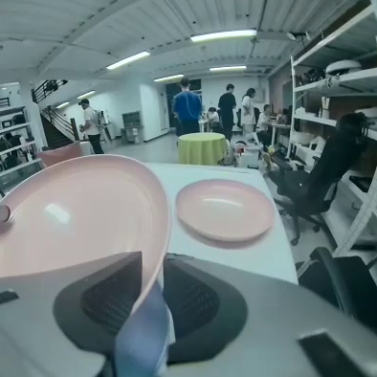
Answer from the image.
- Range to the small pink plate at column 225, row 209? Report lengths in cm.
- Roughly 39.4 centimetres.
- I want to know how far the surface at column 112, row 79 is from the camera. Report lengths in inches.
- Roughly 157.1 inches.
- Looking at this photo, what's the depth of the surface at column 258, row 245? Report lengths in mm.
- Roughly 290 millimetres.
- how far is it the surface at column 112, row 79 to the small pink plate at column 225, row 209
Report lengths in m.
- Roughly 6.096 metres.
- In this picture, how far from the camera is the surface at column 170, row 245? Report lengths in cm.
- Roughly 28.8 centimetres.
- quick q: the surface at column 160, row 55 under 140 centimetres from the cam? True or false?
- False.
